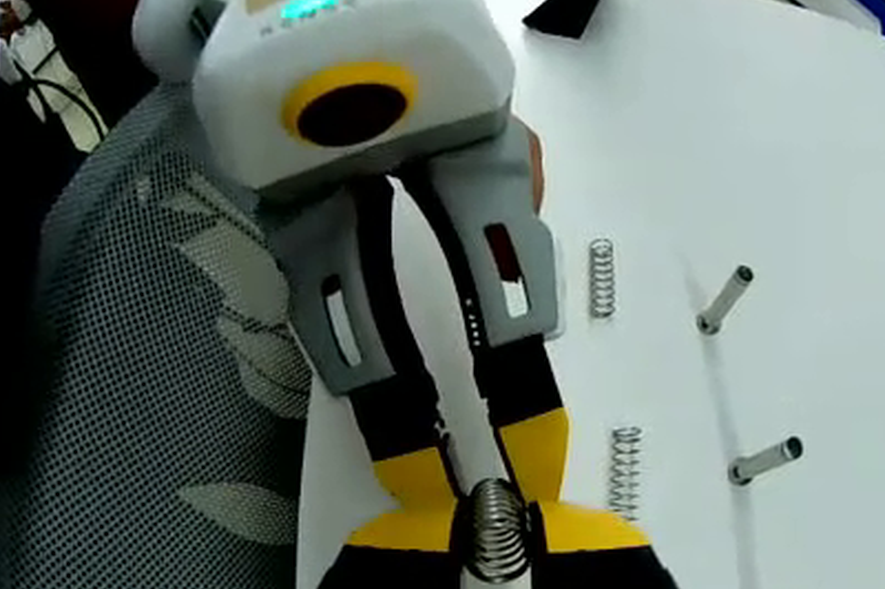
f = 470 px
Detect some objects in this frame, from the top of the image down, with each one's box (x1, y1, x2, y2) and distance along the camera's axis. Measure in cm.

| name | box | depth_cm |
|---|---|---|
| metal peg | [697, 266, 754, 334] | 26.5 |
| metal peg | [728, 436, 803, 487] | 21.1 |

